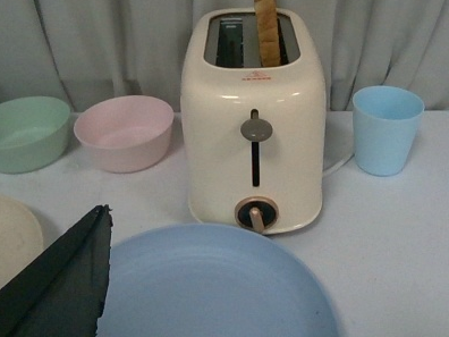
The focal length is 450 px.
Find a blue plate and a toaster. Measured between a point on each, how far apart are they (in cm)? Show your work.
Blue plate: pixel (209, 298), depth: about 36.8 cm
Toaster: pixel (254, 118), depth: about 35.2 cm
Difference across the image: about 15.2 cm
Depth difference = 36.8 - 35.2 = 1.6 cm
Straight-line distance = sqrt(difference across the image^2 + depth difference^2) = sqrt(15.2^2 + 1.6^2) = 15.3 cm
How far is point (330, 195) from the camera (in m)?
0.484
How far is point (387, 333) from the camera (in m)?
0.350
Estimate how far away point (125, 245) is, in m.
0.389
